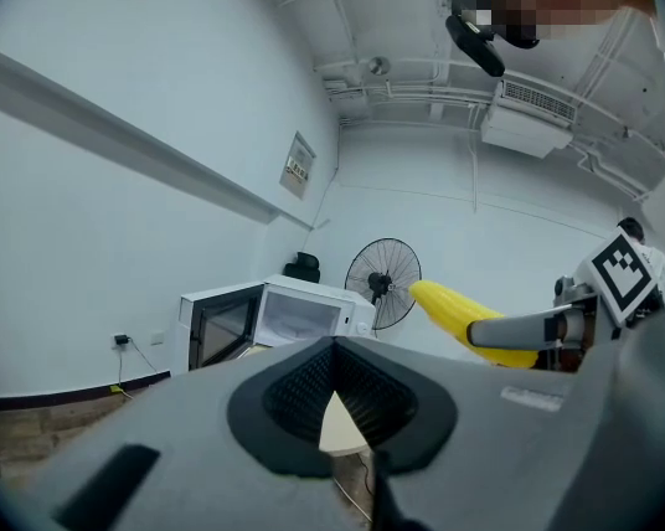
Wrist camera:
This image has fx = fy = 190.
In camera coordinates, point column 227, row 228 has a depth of 1.28 m.
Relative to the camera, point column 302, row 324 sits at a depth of 0.88 m.
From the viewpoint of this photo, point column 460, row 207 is 1.82 m away.
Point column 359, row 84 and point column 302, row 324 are 2.42 m apart.
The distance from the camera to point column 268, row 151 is 1.25 m.
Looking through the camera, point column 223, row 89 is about 0.72 m away.
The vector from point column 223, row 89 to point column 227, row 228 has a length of 0.94 m.
